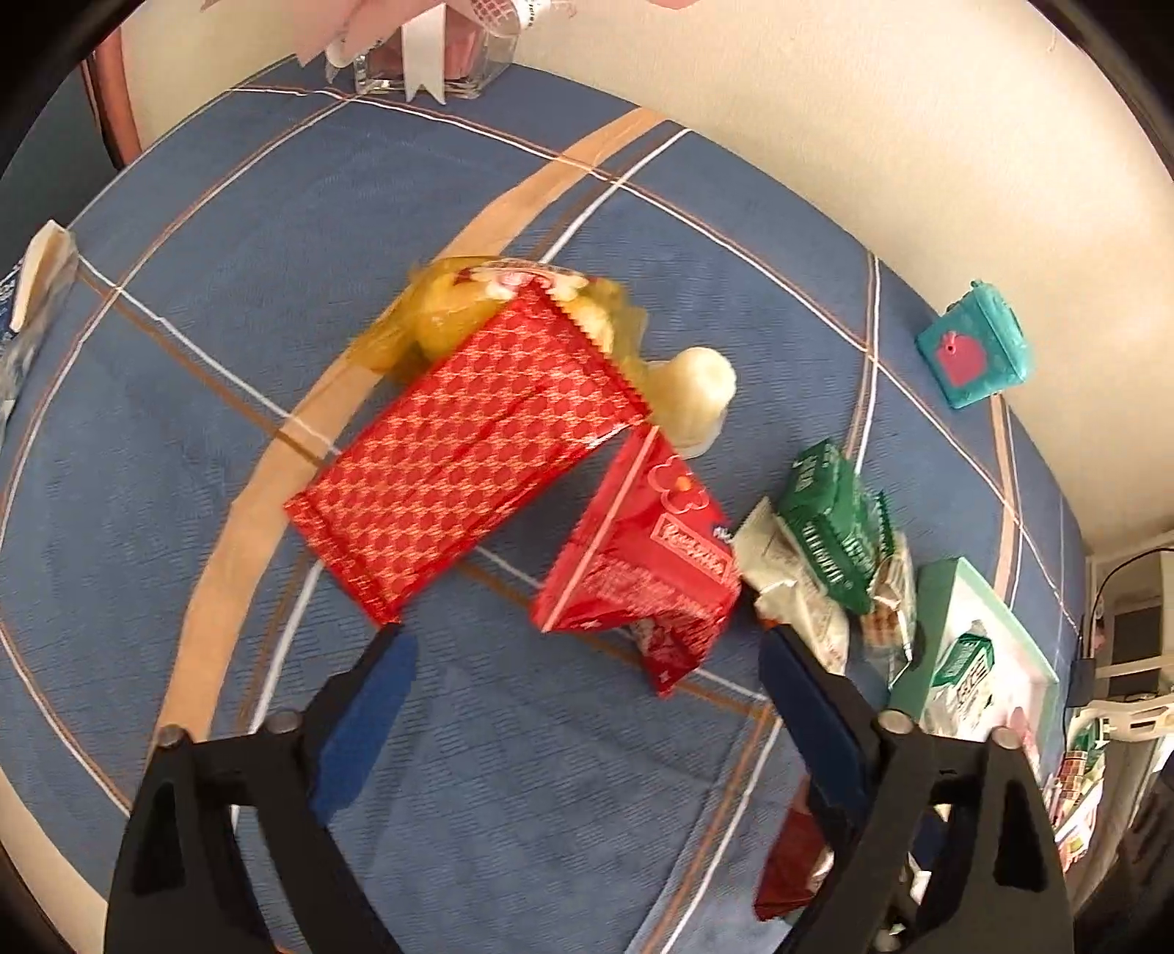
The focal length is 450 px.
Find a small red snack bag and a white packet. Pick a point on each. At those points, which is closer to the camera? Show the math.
Small red snack bag: pixel (646, 573), depth ≈ 12.7 cm
White packet: pixel (793, 595), depth ≈ 14.9 cm
Comparison: 12.7 < 14.9
Answer: small red snack bag
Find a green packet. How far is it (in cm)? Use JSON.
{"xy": [830, 529], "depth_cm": 14.9}
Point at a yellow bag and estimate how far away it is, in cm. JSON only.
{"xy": [448, 316], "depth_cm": 13.9}
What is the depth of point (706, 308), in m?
0.215
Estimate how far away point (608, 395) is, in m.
0.141
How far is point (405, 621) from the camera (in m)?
0.147
